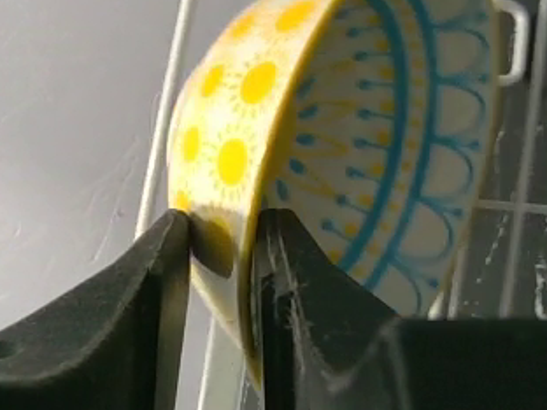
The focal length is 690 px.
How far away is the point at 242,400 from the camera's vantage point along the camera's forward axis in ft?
1.99

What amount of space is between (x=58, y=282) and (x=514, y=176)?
441 mm

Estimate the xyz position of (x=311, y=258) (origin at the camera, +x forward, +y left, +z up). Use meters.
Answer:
(0.112, -0.006, -0.008)

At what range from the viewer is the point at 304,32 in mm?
128

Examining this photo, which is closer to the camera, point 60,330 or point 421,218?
point 60,330

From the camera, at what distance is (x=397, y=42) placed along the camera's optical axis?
0.629ft

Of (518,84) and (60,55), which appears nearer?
(518,84)

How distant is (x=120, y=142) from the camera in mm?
601

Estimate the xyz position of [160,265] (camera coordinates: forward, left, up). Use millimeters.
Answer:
(110, 18, -9)

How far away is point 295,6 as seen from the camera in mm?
138

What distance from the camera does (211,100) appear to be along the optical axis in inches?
5.63

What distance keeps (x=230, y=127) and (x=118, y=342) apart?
0.06m

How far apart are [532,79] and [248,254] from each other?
0.620 feet

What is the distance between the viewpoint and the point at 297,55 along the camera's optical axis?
125 mm

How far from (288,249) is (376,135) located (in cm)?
9.8

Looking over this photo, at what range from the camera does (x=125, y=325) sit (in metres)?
0.09

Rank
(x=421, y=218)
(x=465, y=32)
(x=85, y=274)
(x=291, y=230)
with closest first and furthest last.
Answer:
(x=291, y=230) < (x=465, y=32) < (x=421, y=218) < (x=85, y=274)

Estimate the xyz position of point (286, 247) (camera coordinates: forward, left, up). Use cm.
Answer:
(11.6, -0.2, -0.7)

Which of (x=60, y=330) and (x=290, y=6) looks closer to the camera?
(x=60, y=330)

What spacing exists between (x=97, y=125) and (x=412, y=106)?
441 mm

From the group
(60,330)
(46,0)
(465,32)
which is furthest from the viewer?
(46,0)

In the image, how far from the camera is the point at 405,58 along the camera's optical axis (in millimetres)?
194

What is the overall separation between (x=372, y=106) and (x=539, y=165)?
95 millimetres
